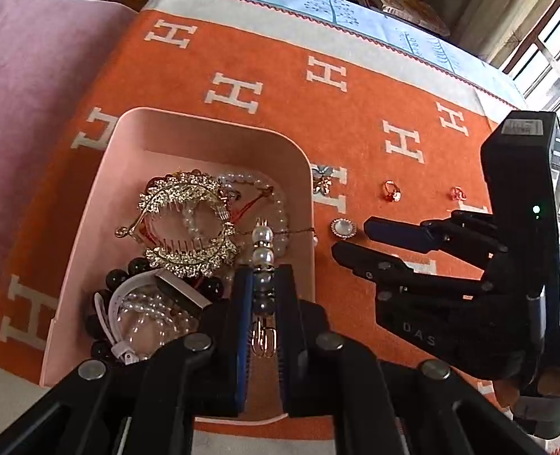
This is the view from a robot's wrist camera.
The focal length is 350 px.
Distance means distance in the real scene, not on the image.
Could you work out the distance between the point at (209, 355) and the point at (510, 214)? Answer: around 11.9 cm
The point at (209, 355) is how far from the camera? Answer: around 8.1 cm
Depth reading at the point at (76, 32)? Answer: around 43.0 cm
How far apart are the point at (120, 272) and the point at (450, 339) in real space, point to point? Answer: around 18.1 cm
